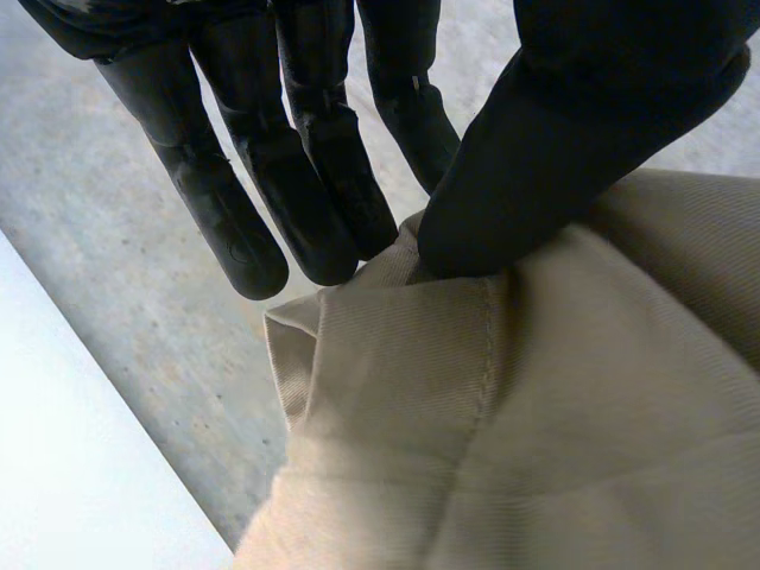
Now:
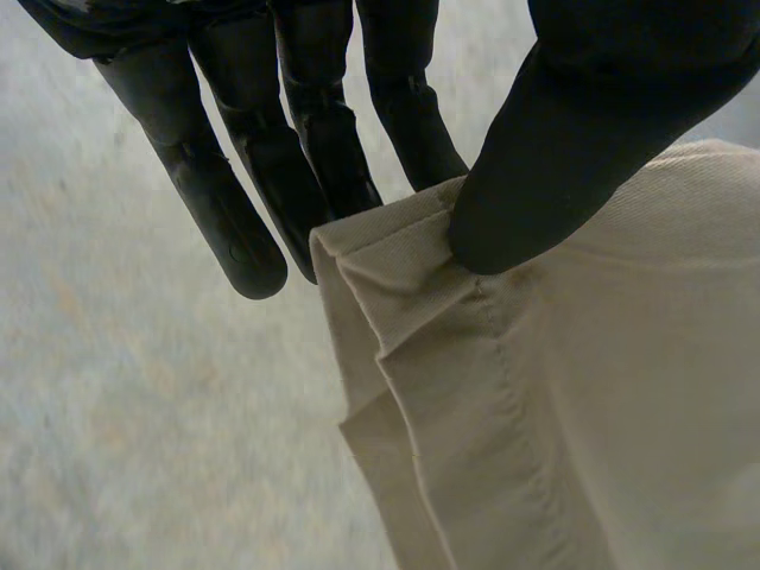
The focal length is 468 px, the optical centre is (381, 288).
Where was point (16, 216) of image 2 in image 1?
[207, 261]
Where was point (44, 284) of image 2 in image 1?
[240, 317]
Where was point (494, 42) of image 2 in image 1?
out of view
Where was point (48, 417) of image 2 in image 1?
[266, 440]
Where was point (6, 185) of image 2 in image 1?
[195, 235]
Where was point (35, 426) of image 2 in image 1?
[258, 449]
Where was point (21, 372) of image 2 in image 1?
[238, 400]
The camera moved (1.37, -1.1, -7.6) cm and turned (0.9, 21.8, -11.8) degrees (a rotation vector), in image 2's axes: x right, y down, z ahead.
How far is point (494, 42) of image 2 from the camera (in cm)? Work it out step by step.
In image 1: out of view, so can't triangulate
Depth by eye ≈ 90.3 cm
